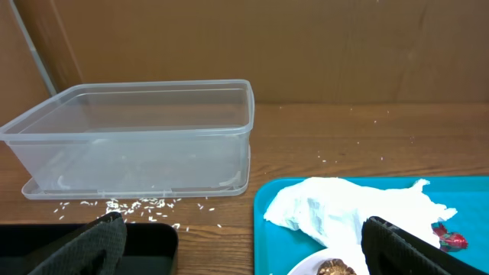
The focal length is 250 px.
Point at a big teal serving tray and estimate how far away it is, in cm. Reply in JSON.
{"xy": [284, 245], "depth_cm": 26.8}
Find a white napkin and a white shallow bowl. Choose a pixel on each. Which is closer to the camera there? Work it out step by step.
White napkin: at (323, 206), depth ≈ 26.4 cm
White shallow bowl: at (350, 254), depth ≈ 23.9 cm
Comparison: 23.9 < 26.4
Answer: white shallow bowl
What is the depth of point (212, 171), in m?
0.328
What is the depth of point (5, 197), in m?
0.346
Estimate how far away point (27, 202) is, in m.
0.336
